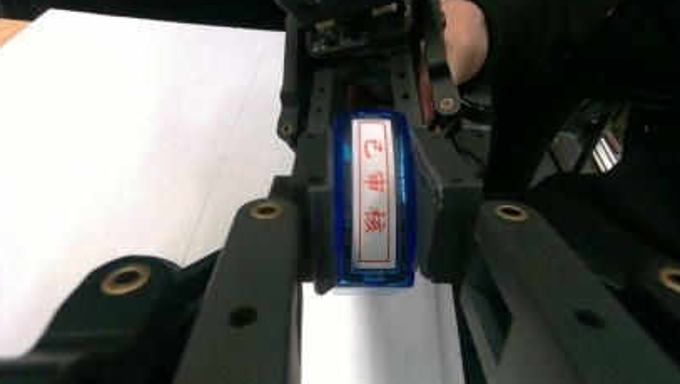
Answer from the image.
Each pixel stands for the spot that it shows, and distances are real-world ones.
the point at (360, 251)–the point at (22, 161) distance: 14.4 in
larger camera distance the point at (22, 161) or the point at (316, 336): the point at (22, 161)
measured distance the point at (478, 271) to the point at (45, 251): 12.3 in
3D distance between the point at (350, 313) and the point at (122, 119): 11.6 in
